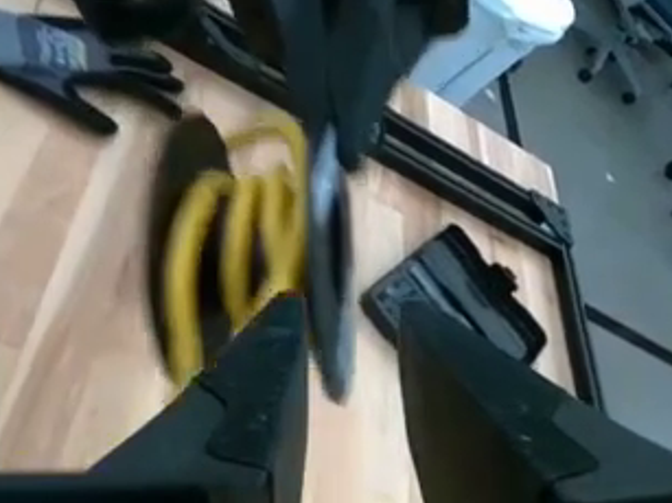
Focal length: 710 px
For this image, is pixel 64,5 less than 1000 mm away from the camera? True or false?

true

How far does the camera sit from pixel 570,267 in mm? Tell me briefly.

About 866 mm.

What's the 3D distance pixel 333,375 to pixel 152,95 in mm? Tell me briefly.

508 mm

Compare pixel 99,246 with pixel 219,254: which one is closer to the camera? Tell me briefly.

That would be pixel 219,254.

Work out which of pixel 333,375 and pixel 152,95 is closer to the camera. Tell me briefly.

The closer one is pixel 333,375.

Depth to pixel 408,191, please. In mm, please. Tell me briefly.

I'd estimate 771 mm.

